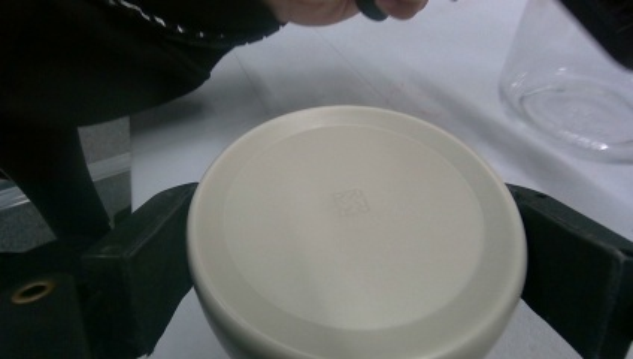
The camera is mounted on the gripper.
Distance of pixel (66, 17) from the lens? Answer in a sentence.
From where the picture was taken, pixel (66, 17) is about 18.5 cm away.
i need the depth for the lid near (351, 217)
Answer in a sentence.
From where the picture was taken, the lid near (351, 217) is about 7.7 cm away.
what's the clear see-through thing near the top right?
a clear container
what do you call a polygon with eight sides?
a polygon with eight sides is called an octagon.
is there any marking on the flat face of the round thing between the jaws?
yes, there's a small, faint square mark near the middle of it.
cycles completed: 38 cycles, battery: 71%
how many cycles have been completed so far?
38 cycles
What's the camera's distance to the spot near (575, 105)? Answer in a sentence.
The camera's distance to the spot near (575, 105) comes out to 24.7 cm.
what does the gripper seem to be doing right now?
holding a round, off-white object
